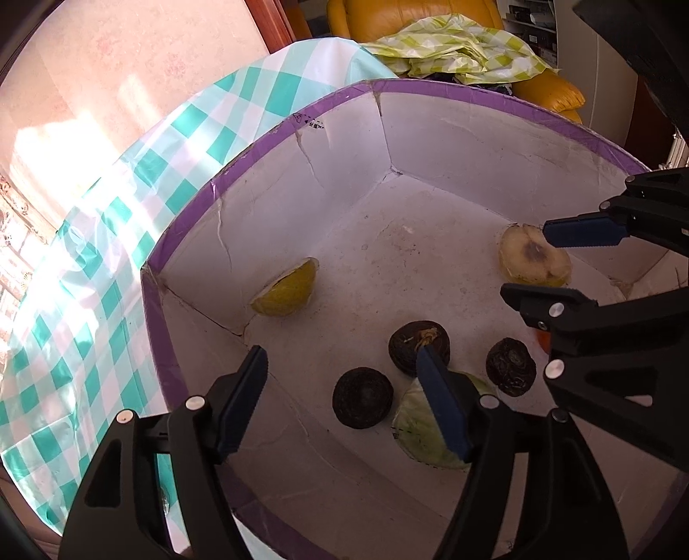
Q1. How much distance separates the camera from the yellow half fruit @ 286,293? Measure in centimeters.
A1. Approximately 19.1 cm

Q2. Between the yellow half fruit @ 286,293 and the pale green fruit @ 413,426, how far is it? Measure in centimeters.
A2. Approximately 12.5 cm

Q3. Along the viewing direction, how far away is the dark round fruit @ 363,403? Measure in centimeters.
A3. Approximately 15.1 cm

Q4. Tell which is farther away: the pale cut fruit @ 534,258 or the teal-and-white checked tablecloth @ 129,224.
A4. The teal-and-white checked tablecloth

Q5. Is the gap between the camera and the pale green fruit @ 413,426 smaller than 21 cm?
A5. Yes

